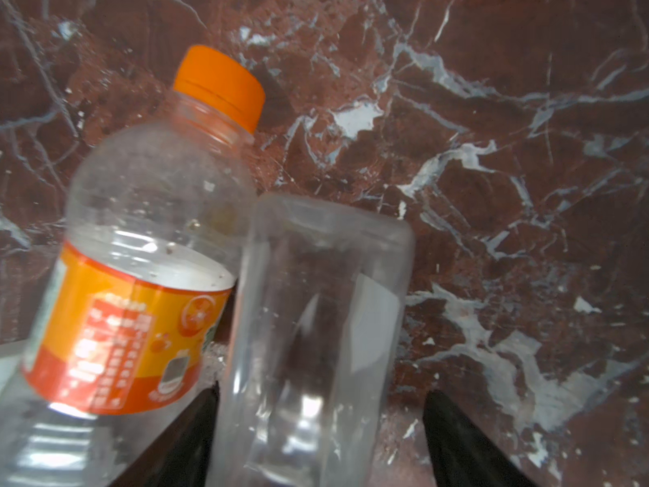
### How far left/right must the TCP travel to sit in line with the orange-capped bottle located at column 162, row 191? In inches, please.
For the orange-capped bottle located at column 162, row 191: 1.9 in to the left.

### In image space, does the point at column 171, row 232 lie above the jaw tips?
Yes.

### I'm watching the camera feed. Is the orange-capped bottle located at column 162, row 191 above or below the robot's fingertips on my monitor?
The orange-capped bottle located at column 162, row 191 appears above the robot's fingertips in the picture.

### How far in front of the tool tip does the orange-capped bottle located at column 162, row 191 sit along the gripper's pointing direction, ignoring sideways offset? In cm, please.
Roughly 2.3 cm.

